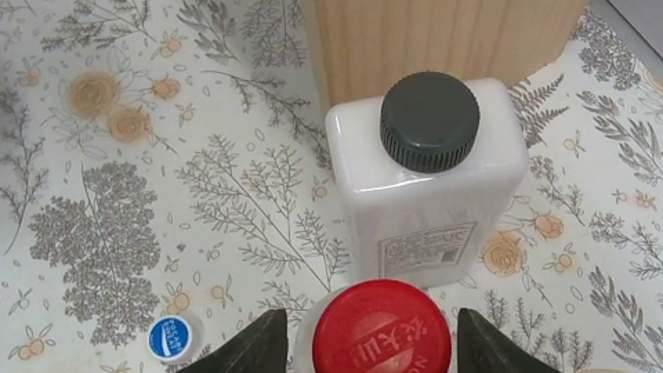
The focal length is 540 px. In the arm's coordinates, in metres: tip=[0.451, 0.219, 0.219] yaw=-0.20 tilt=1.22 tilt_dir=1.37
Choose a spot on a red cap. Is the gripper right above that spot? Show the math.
Red cap: pixel (383, 344)
Where the gripper would land: (371, 323)
Error right in the picture ≈ 0.003 m
Error up in the picture ≈ -0.011 m
Picture right, in the arm's axes = (cos(yaw), sin(yaw)) = (cos(-0.20), sin(-0.20)) = (0.980, -0.199)
Picture up, in the arm's axes = (-sin(yaw), cos(yaw)) = (0.199, 0.980)
Move = error right × picture right + error up × picture up = 0.003 × (0.980, -0.199) + (-0.011) × (0.199, 0.980) = (0.001, -0.011) m
New position = tip + move = (0.451, 0.219) + (0.001, -0.011) = (0.452, 0.208) m
Distance to move = √(0.001² + (-0.011)²) = 0.011 m
Lined up (within 0.02 m)? 0.011 < 0.02, so yes
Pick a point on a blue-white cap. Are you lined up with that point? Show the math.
Blue-white cap: pixel (171, 336)
Where the gripper would land: (371, 323)
Error right in the picture ≈ -0.124 m
Error up in the picture ≈ 0.031 m, ignoring height (the point only appears below the landing spot because of the viewpoint)
Picture right, in the arm's axes = (cos(yaw), sin(yaw)) = (cos(-0.20), sin(-0.20)) = (0.980, -0.199)
Picture up, in the arm's axes = (-sin(yaw), cos(yaw)) = (0.199, 0.980)
Move = error right × picture right + error up × picture up = -0.124 × (0.980, -0.199) + 0.031 × (0.199, 0.980) = (-0.115, 0.055) m
New position = tip + move = (0.451, 0.219) + (-0.115, 0.055) = (0.336, 0.274) m
Distance to move = √((-0.115)² + 0.055²) = 0.127 m
Lined up (within 0.02 m)? 0.127 ≥ 0.02, so no
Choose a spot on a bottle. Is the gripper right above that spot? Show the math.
Bottle: pixel (428, 156)
Where the gripper would land: (371, 323)
Error right in the picture ≈ 0.020 m
Error up in the picture ≈ 0.064 m
Picture right, in the arm's axes = (cos(yaw), sin(yaw)) = (cos(-0.20), sin(-0.20)) = (0.980, -0.199)
Picture up, in the arm's axes = (-sin(yaw), cos(yaw)) = (0.199, 0.980)
Move = error right × picture right + error up × picture up = 0.020 × (0.980, -0.199) + 0.064 × (0.199, 0.980) = (0.032, 0.059) m
New position = tip + move = (0.451, 0.219) + (0.032, 0.059) = (0.483, 0.278) m
Distance to move = √(0.032² + 0.059²) = 0.067 m
Lined up (within 0.02 m)? 0.067 ≥ 0.02, so no
